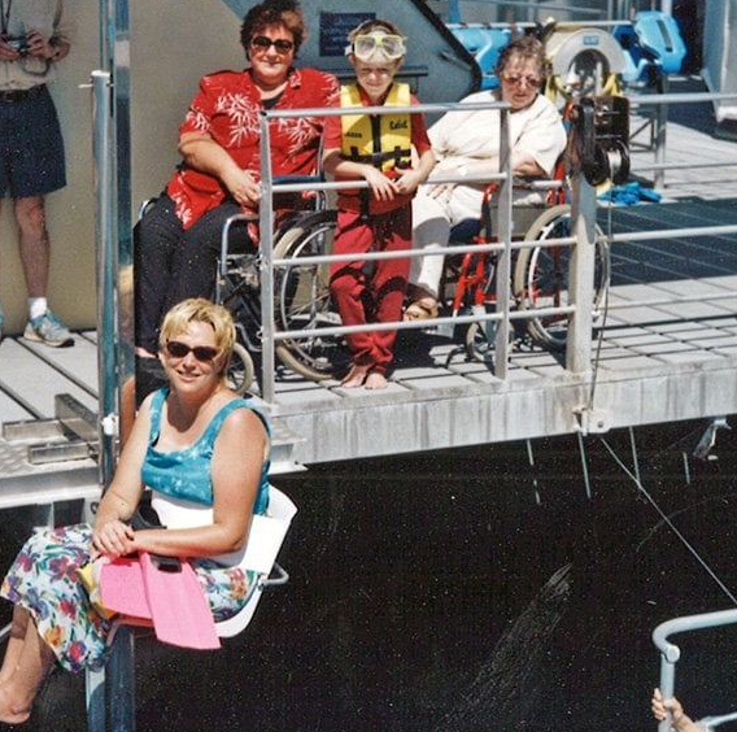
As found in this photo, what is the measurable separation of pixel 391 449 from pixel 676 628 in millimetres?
1288

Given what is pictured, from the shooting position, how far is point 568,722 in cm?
842

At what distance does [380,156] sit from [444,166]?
0.95 metres

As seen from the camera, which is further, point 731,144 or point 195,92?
point 731,144

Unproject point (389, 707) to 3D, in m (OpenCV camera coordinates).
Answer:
(0.10, 1.53, 8.38)

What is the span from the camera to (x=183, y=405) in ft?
20.1

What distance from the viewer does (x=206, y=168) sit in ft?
23.7

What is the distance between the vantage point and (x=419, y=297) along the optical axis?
7.94 meters

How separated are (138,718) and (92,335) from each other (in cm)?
171

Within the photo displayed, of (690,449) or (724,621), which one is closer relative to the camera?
(724,621)

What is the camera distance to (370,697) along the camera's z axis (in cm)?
841

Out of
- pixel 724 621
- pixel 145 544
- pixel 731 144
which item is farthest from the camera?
pixel 731 144

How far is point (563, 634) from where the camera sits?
8948 millimetres

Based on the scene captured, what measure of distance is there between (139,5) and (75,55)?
1.36 ft

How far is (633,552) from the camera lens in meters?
9.23

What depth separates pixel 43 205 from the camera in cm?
813

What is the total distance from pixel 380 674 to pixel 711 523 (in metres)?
1.99

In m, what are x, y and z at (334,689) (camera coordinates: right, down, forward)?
(-0.15, 1.45, 8.36)

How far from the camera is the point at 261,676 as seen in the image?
8.30m

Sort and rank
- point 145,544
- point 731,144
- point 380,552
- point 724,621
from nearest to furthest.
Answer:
point 145,544
point 724,621
point 380,552
point 731,144

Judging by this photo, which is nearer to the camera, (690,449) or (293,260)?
(293,260)

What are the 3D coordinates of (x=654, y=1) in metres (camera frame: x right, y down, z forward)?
(2.72, -3.46, 17.97)

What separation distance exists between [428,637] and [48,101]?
2.99 m
